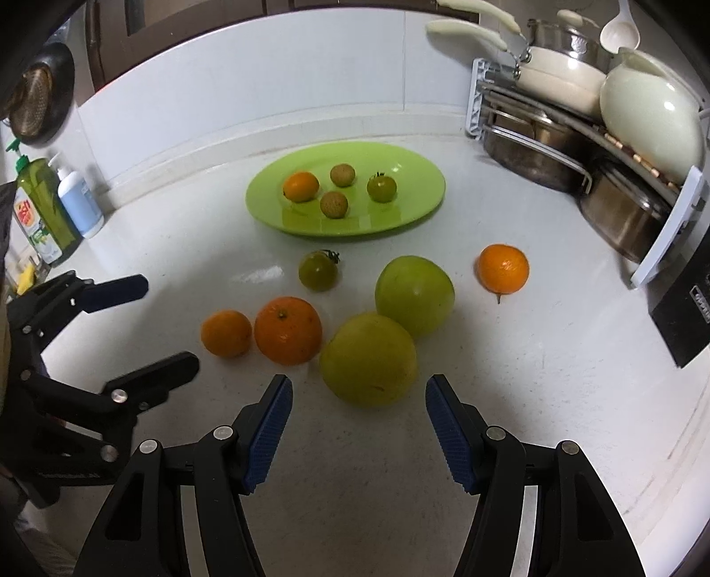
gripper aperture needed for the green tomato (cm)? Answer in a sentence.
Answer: The width across the green tomato works out to 2.9 centimeters.
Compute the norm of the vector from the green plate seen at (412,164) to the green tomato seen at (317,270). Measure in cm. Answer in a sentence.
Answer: The actual distance between the green plate and the green tomato is close to 21.2 centimeters.
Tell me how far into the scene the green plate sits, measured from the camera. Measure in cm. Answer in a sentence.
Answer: The green plate lies at roughly 30.4 centimeters from the camera.
